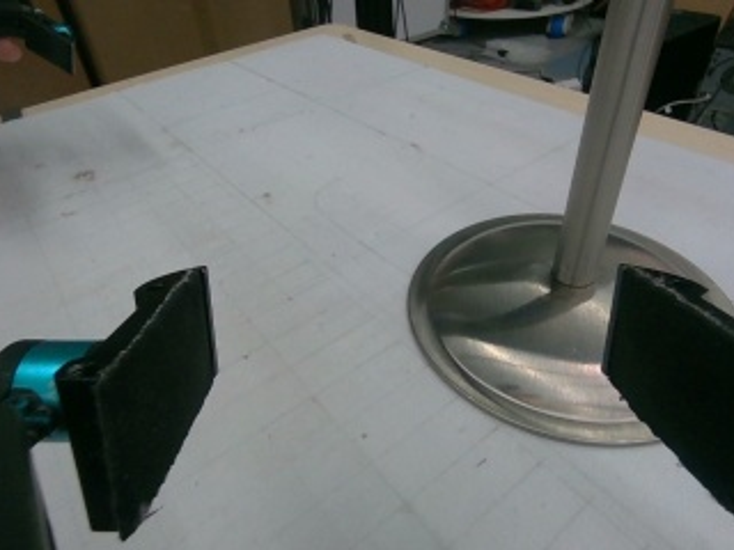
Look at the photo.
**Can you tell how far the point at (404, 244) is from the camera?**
27.9 cm

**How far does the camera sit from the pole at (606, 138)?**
18.3 cm

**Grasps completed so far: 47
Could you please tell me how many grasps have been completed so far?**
47 grasps

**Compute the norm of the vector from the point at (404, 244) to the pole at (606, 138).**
12.1 cm

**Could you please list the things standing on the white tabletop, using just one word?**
Stand

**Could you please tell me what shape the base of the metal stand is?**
Round and flat

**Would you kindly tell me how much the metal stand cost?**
Can't tell from the photo

